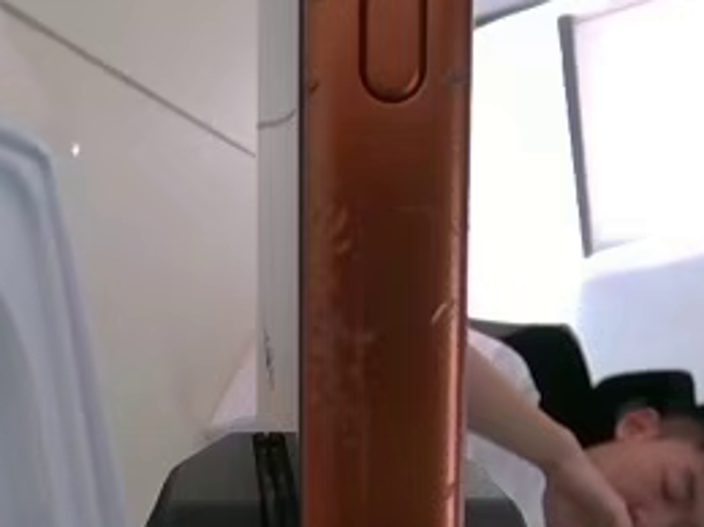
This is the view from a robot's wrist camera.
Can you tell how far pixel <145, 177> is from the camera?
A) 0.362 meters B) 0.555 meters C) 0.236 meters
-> A
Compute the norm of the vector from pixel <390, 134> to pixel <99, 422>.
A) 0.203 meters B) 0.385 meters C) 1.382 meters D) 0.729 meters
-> A
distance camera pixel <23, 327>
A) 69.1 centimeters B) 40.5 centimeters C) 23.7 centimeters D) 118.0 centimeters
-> C
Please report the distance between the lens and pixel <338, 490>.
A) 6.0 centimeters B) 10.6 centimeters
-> A
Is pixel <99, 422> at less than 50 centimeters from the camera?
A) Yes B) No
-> A
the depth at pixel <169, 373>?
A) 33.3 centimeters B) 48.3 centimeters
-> A
